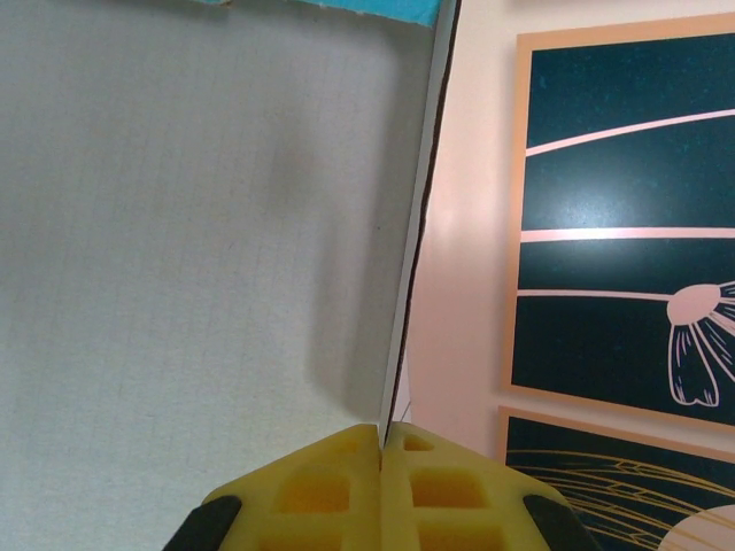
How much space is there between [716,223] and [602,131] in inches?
4.19

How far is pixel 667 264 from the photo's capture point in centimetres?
35.3

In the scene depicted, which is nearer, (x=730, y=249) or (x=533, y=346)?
(x=730, y=249)

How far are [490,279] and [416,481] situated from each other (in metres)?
0.365

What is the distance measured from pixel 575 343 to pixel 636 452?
0.137 metres

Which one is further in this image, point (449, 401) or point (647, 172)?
point (449, 401)

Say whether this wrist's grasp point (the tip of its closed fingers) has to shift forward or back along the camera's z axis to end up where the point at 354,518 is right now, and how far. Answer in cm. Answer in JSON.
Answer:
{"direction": "back", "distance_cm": 3.4}

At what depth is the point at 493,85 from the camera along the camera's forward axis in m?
0.342

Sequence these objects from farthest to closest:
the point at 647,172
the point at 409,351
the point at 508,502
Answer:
1. the point at 409,351
2. the point at 647,172
3. the point at 508,502

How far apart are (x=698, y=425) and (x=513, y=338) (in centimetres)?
17.7

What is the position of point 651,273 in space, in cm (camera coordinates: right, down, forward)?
(22.8, -0.5, 36.1)

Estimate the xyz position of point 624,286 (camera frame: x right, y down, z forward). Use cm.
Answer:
(21.3, 0.5, 37.3)

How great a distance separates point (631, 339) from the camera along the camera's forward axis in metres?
0.392

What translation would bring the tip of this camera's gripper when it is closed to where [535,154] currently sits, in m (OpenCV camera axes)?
(0.130, -0.133, 0.260)

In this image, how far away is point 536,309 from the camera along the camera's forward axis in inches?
16.27

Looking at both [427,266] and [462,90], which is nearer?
[462,90]

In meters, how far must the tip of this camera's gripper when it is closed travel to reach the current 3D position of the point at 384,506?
0.032

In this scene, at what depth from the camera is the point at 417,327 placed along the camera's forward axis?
476mm

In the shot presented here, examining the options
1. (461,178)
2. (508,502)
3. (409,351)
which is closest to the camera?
(508,502)

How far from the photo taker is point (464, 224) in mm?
402

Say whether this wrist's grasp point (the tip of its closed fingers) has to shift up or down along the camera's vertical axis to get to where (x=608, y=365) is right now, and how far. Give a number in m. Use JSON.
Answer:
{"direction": "down", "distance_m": 0.044}

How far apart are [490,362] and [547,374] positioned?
54mm

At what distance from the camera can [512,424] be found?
486mm

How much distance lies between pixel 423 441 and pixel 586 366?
396 mm

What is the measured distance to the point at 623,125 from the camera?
322mm

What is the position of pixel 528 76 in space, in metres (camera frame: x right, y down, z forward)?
(0.119, -0.150, 0.330)

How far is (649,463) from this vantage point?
1.450 feet
